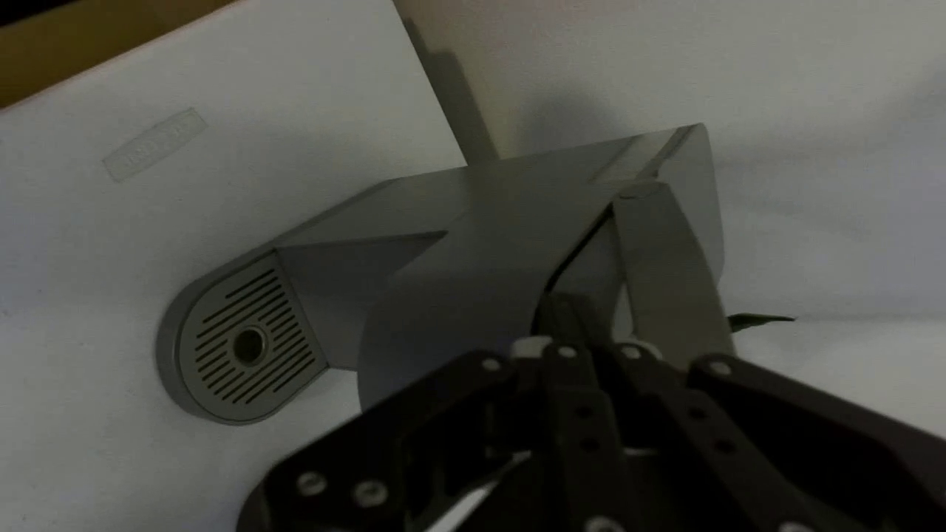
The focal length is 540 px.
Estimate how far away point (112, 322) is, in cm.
33.6
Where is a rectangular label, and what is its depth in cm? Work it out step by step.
Position in the image: (172, 134)
Edges: (109, 172), (200, 117)
Span in pixels = sqrt((200 - 109)^2 + (172 - 117)^2) = 106 px
Physical span ≈ 7.2 cm
Depth = focal length * physical span / span in pixels = 540 * 7.2 / 106 = 36.7 cm
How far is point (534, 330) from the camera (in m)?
0.194
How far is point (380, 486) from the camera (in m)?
0.087
